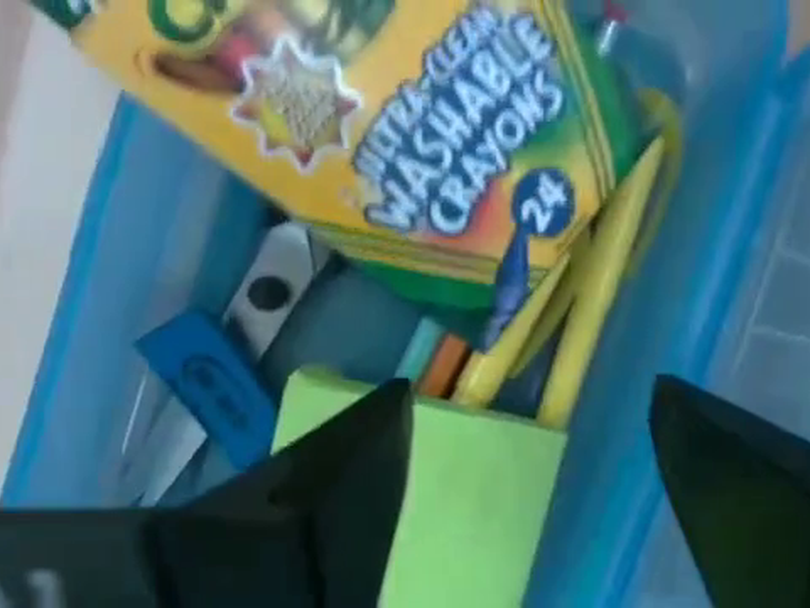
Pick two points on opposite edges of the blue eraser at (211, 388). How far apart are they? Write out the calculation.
Real span ~ 2.0 cm
Opposite edges: (187, 409), (249, 357)
Apparent span = sqrt((249 - 187)**2 + (409 - 357)**2) = 81 px
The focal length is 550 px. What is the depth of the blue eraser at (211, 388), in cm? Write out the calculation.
Depth = focal length * real span / apparent span = 550 * 2.0 / 81 = 13.6 cm
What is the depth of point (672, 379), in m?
0.10
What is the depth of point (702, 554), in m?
0.09
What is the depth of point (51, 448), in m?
0.15
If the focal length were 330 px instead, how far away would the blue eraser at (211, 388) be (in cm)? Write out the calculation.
Depth = focal length * real span / apparent span = 330 * 2.0 / 81 = 8.1 cm
